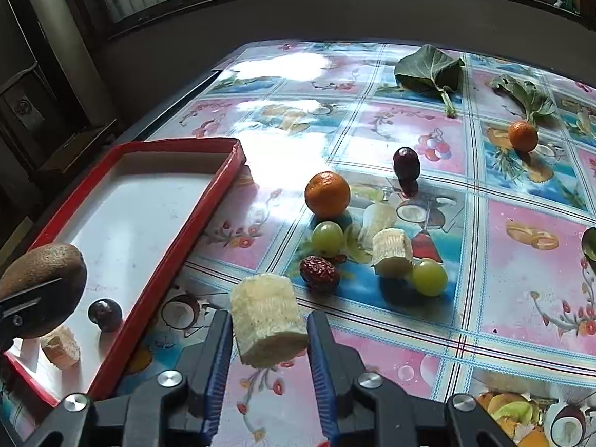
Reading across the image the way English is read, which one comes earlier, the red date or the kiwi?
the kiwi
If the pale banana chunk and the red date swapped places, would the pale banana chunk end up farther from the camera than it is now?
yes
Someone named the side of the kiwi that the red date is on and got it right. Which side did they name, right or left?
right
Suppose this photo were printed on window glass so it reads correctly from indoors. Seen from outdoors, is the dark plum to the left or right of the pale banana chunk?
right
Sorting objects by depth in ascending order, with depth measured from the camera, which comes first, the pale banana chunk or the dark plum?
the pale banana chunk
